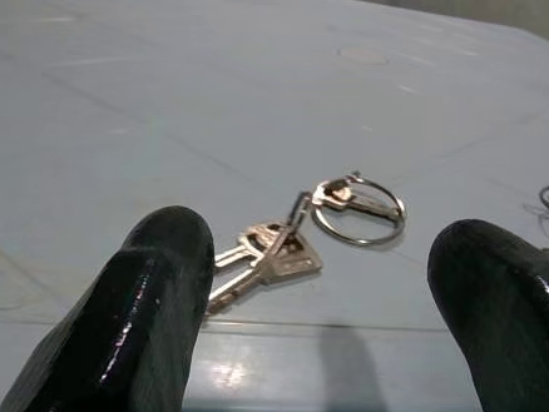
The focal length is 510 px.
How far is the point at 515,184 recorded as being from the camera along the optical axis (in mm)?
285

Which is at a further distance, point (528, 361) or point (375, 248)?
point (375, 248)

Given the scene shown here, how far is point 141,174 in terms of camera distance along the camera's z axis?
0.748 ft

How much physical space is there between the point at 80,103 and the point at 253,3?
44.4 centimetres

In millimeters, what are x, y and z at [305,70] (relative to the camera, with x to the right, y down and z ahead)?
(26, -113, 423)

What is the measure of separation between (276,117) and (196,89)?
2.38 inches

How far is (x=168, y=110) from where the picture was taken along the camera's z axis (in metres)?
0.296

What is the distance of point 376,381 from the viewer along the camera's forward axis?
0.150 meters

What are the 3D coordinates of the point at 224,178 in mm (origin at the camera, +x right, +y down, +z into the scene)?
(-23, -13, 237)

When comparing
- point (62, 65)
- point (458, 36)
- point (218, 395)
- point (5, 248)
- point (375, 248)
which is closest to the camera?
point (218, 395)

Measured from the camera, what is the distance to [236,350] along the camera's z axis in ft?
0.499

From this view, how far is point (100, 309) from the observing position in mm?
67

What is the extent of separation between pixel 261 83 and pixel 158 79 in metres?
0.075

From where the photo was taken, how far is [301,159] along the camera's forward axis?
0.268m

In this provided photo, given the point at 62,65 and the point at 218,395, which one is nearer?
the point at 218,395

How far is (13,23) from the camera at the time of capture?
0.401 meters

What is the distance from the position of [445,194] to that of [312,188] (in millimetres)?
72

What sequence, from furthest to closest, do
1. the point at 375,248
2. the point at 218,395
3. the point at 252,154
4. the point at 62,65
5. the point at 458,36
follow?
1. the point at 458,36
2. the point at 62,65
3. the point at 252,154
4. the point at 375,248
5. the point at 218,395

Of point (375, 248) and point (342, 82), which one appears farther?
point (342, 82)

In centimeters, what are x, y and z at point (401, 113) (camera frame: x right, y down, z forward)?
(9.2, -6.7, 36.5)

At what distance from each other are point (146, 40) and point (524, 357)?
411 mm

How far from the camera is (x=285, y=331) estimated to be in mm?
161

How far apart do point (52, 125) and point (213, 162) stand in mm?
84
